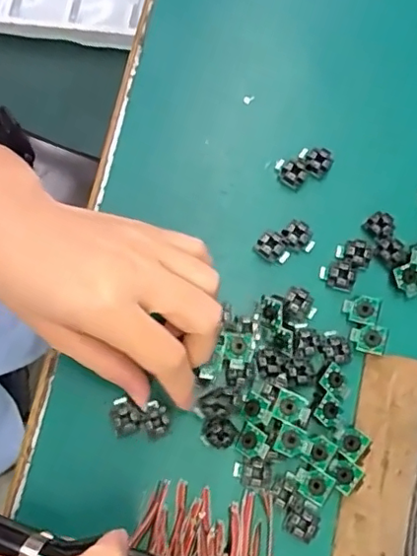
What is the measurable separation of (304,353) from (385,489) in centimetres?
7.8

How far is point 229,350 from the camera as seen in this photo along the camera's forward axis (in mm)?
291

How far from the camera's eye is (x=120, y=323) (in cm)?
24.4

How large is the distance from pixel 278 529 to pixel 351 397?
7.5cm

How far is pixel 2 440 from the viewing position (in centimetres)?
40.5

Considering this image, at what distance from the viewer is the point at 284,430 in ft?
0.932

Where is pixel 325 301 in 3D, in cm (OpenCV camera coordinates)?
(6.3, 1.3, 31.8)

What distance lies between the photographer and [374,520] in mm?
287

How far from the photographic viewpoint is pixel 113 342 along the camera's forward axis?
248mm

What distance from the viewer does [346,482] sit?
0.282 meters

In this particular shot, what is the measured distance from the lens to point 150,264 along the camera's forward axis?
0.257 meters

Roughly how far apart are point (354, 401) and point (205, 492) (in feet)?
0.291

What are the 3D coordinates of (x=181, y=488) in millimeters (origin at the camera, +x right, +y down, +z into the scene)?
(-13, 105, 283)

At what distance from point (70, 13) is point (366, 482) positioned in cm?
60.6

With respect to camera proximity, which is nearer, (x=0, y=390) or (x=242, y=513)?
(x=242, y=513)

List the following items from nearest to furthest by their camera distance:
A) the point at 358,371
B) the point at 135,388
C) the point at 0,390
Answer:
the point at 135,388, the point at 358,371, the point at 0,390

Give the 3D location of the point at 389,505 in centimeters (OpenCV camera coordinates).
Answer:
(8.9, 11.3, 29.0)

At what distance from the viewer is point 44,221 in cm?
26.9

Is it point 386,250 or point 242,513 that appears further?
point 386,250

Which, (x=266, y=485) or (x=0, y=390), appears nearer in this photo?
(x=266, y=485)

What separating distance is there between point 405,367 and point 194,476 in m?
0.124

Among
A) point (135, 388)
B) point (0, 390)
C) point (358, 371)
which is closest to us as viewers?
point (135, 388)

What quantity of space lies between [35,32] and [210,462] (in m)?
0.562
